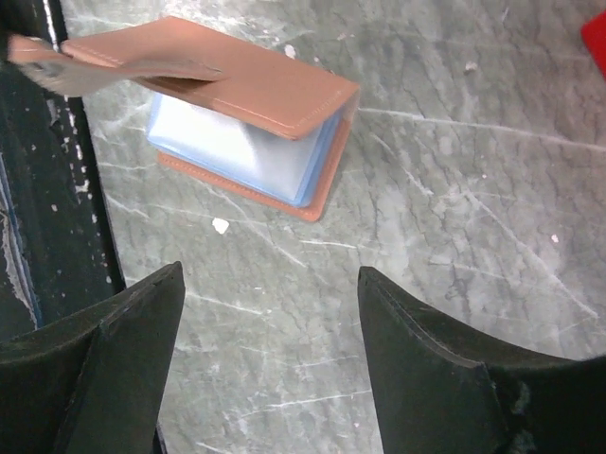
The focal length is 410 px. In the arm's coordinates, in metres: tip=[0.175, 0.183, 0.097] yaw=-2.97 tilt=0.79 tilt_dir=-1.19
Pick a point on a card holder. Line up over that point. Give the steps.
Card holder: at (252, 113)
Where the gripper would land: (306, 241)
Error right in the picture: about -0.004 m
Error up in the picture: about 0.057 m
Picture right, in the arm's axes = (cos(yaw), sin(yaw)) = (cos(-2.97), sin(-2.97)) = (-0.985, -0.171)
Picture up, in the arm's axes = (-sin(yaw), cos(yaw)) = (0.171, -0.985)
Move = error right * picture right + error up * picture up = -0.004 * (-0.985, -0.171) + 0.057 * (0.171, -0.985) = (0.014, -0.055) m
Target = tip + move = (0.175, 0.183) + (0.014, -0.055) = (0.189, 0.128) m
Distance to move = sqrt(0.014^2 + (-0.055)^2) = 0.057 m
Lined up already (within 0.02 m)? 0.057 >= 0.02, so no
